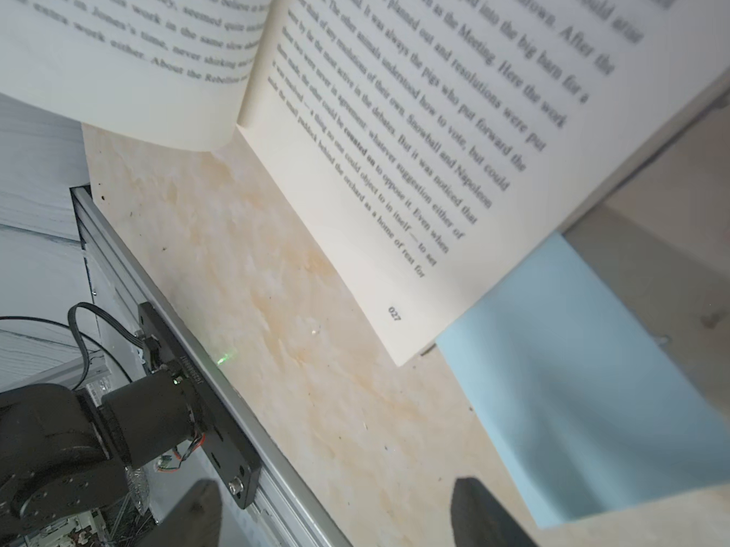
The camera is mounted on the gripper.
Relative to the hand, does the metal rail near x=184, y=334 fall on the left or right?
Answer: Confirmed: left.
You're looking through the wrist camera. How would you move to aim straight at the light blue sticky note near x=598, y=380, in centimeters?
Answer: You'd go 6.5 centimeters to the right and 2.4 centimeters up.
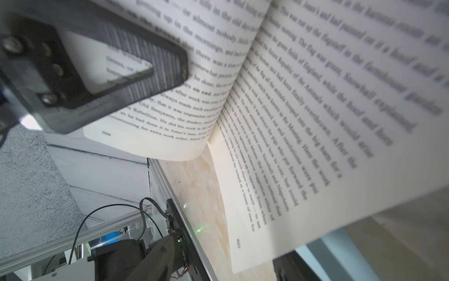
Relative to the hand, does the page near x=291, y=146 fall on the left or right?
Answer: Confirmed: right.
